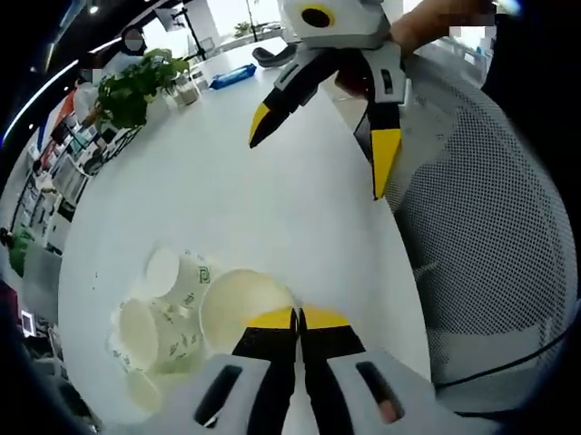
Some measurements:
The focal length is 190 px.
Query: distance camera point (279, 140)
Give it in centimeters. Number only.
Result: 31.4
Query: distance camera point (350, 185)
Give it in centimeters. Number only.
Result: 24.7
Query: distance camera point (300, 154)
Give it in centimeters. Number only.
Result: 28.9
Query: distance camera point (399, 152)
Give it in centimeters. Number only.
Result: 11.2
Query: distance camera point (280, 196)
Give it in centimeters. Number only.
Result: 25.6
Query: distance camera point (244, 211)
Give it in centimeters. Number only.
Result: 25.4
Query: How far away from the viewer does point (247, 114) sit in centimeters? Number only.
Result: 38.5
